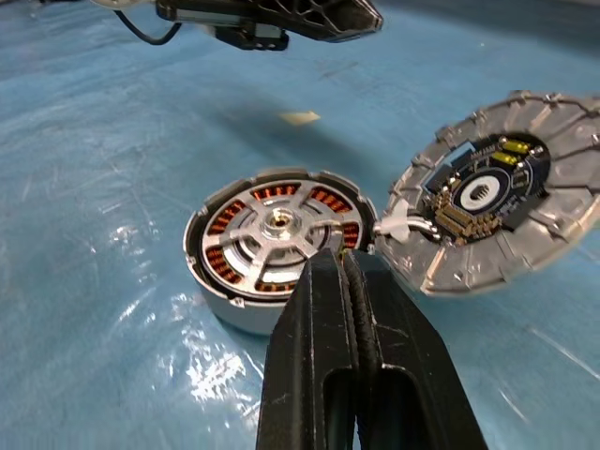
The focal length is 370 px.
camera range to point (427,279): 5 inches.
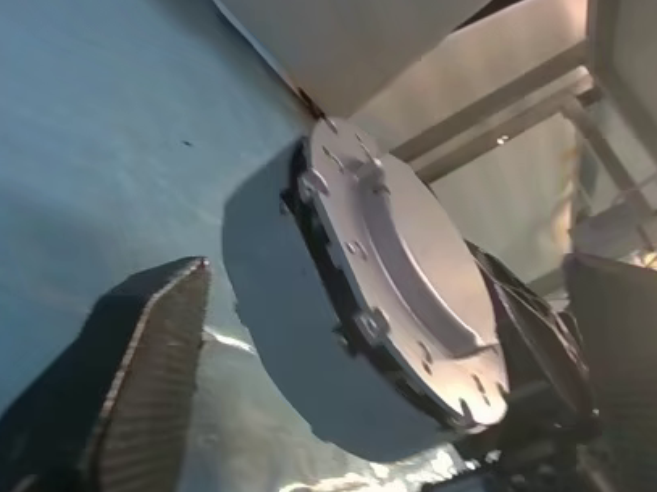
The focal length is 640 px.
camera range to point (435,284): 5 inches.
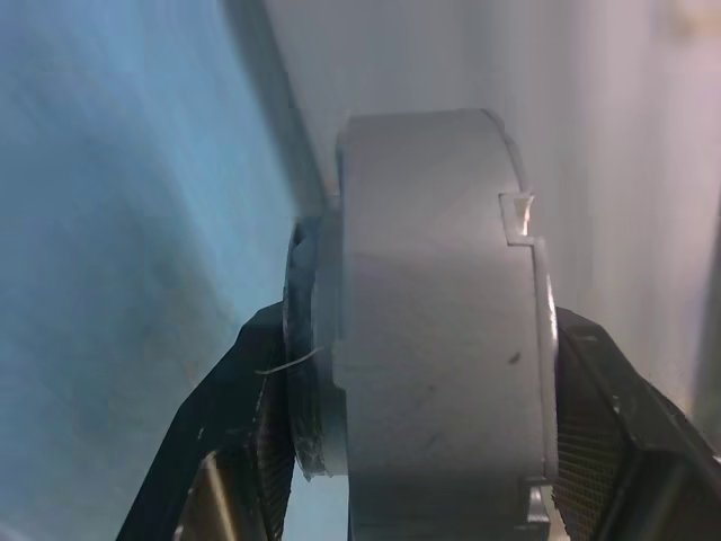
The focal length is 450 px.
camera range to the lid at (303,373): 3 inches.
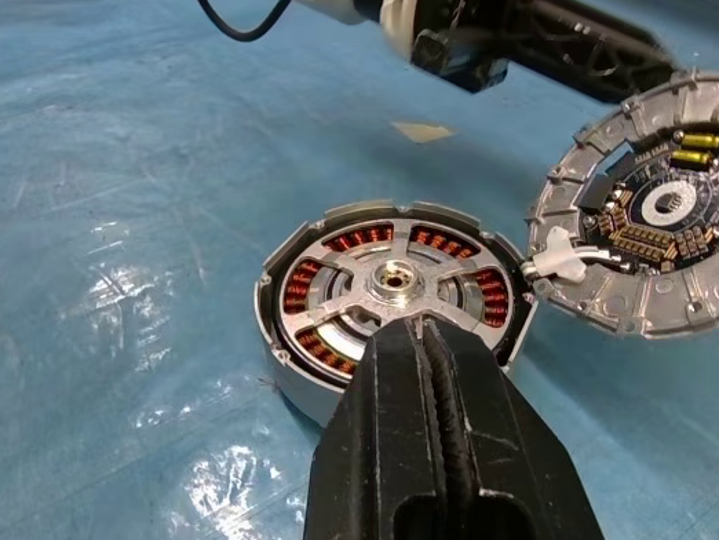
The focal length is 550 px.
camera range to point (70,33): 17 inches.
